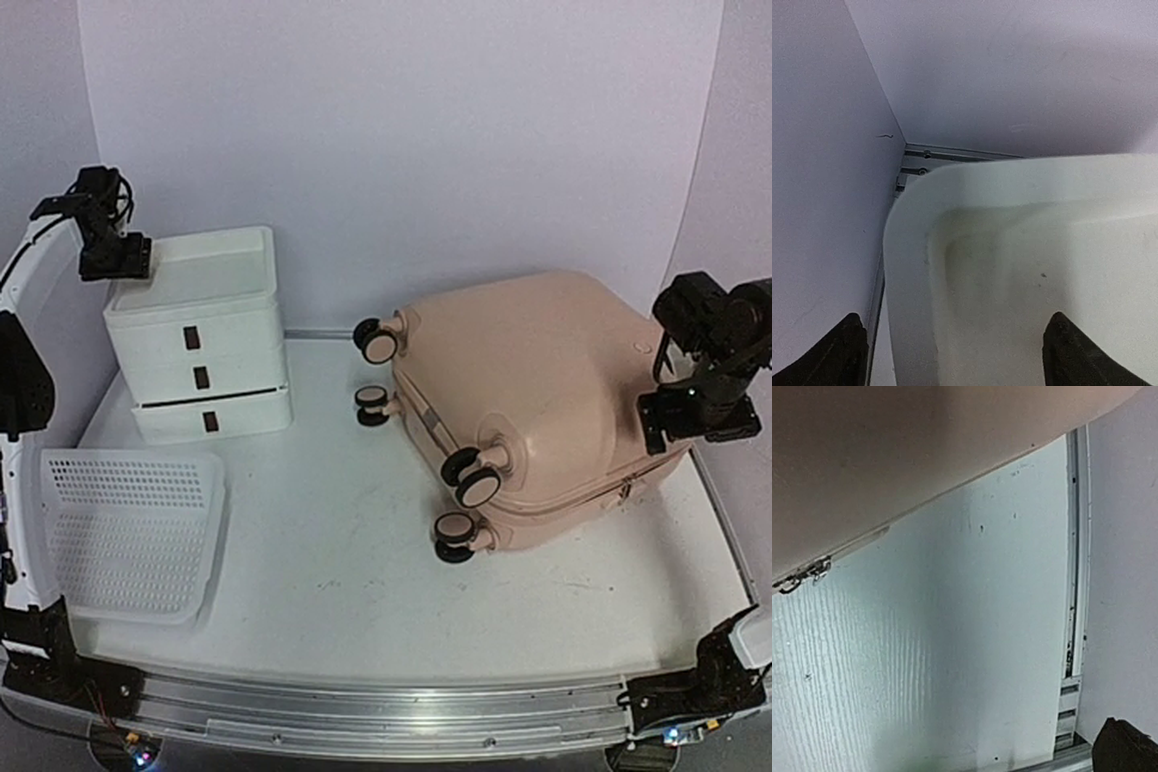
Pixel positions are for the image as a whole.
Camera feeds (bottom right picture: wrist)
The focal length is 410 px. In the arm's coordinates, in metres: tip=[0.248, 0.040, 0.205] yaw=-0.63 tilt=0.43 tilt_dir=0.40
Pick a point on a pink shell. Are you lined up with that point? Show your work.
Pink shell: pixel (790, 415)
Where the gripper would land: (860, 589)
Offset right in the picture ≈ -0.028 m
Offset up in the picture ≈ 0.077 m
Picture right, in the arm's axes = (cos(yaw), sin(yaw)) = (cos(-0.63), sin(-0.63)) = (0.808, -0.589)
Picture up, in the arm's axes = (-sin(yaw), cos(yaw)) = (0.589, 0.808)
Move = offset right × picture right + offset up × picture up = -0.028 × (0.808, -0.589) + 0.077 × (0.589, 0.808) = (0.023, 0.079) m
Target = tip + move = (0.248, 0.040) + (0.023, 0.079) = (0.271, 0.119) m
Length of the move = √(0.023² + 0.079²) = 0.082 m
Lined up (within 0.02 m)? 0.082 ≥ 0.02, so no
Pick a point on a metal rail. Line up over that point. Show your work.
Metal rail: pixel (1073, 615)
Where the gripper would land: (860, 589)
Offset right in the picture ≈ 0.201 m
Offset up in the picture ≈ -0.043 m
Picture right, in the arm's axes = (cos(yaw), sin(yaw)) = (cos(-0.63), sin(-0.63)) = (0.808, -0.589)
Picture up, in the arm's axes = (-sin(yaw), cos(yaw)) = (0.589, 0.808)
Move = offset right × picture right + offset up × picture up = 0.201 × (0.808, -0.589) + (-0.043) × (0.589, 0.808) = (0.137, -0.153) m
Target = tip + move = (0.248, 0.040) + (0.137, -0.153) = (0.385, -0.113) m
Length of the move = √(0.137² + (-0.153)²) = 0.205 m
Already lined up (within 0.02 m)? 0.205 ≥ 0.02, so no
